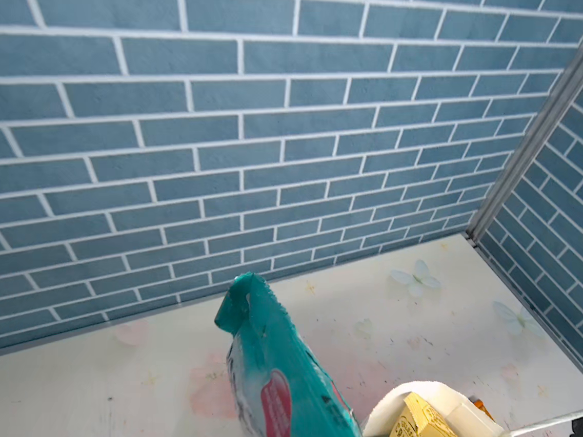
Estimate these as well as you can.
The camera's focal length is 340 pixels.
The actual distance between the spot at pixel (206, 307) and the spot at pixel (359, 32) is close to 49.3 centimetres.
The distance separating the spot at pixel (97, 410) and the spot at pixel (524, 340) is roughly 80.7 centimetres.
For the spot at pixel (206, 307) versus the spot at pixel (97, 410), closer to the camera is the spot at pixel (97, 410).
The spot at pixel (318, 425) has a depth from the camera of 8.1 centimetres.
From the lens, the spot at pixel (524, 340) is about 66.7 centimetres away.
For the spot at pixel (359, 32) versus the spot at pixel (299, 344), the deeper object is the spot at pixel (359, 32).
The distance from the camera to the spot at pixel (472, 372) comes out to 60.5 centimetres.
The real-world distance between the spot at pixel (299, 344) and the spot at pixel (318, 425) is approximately 2.4 centimetres.
